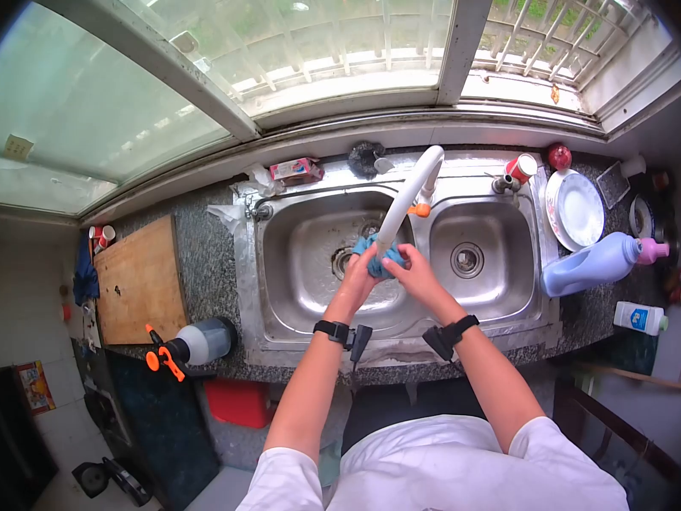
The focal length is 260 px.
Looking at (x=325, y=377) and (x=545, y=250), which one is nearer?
(x=325, y=377)

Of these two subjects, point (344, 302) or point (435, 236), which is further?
point (435, 236)

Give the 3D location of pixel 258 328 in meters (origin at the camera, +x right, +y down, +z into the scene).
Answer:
(-0.219, 0.196, 0.660)

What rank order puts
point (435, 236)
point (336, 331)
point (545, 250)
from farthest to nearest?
point (435, 236) → point (545, 250) → point (336, 331)

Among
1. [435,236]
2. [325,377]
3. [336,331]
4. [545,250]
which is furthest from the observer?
[435,236]

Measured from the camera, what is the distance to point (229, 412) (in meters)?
0.974

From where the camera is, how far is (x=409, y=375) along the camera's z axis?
586mm

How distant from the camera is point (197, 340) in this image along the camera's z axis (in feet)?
1.769

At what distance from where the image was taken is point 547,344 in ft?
1.696

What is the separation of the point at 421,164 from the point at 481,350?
297mm

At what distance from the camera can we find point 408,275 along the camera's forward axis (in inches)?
18.54

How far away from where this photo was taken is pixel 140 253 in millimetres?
716

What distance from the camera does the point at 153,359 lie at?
0.405 m

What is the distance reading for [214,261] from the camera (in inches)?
27.16

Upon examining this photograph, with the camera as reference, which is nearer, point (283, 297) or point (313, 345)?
point (313, 345)

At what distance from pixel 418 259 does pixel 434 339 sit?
0.501 feet

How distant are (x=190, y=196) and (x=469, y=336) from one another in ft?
2.703

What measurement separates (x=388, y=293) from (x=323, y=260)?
0.748 feet

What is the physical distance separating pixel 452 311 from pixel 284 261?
53.9 centimetres

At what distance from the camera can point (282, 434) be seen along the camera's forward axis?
0.308 meters

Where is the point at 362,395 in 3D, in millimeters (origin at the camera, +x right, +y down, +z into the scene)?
(78, 479, 808)

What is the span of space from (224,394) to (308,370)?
0.878 metres

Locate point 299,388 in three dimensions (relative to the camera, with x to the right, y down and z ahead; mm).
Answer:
(-63, 204, 362)
